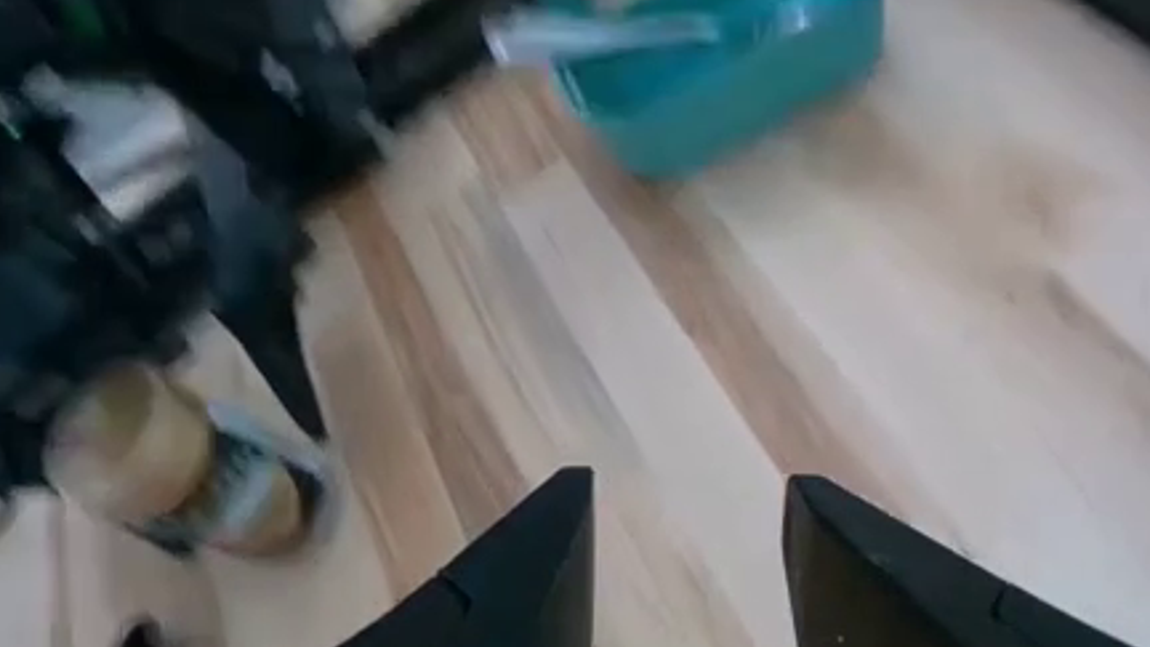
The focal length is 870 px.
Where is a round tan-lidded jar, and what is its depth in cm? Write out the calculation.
Pixel: (129, 448)
Edge pixels: (79, 394), (184, 500)
Size in pixels = sqrt((184 - 79)^2 + (500 - 394)^2) = 149 px
True size: about 6.3 cm
Depth = focal length * true size / size in pixels = 870 * 6.3 / 149 = 36.8 cm
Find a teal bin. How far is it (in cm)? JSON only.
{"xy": [674, 105], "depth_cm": 38.5}
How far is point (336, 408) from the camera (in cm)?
45.0
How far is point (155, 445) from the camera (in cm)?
35.9
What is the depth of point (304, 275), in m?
0.505
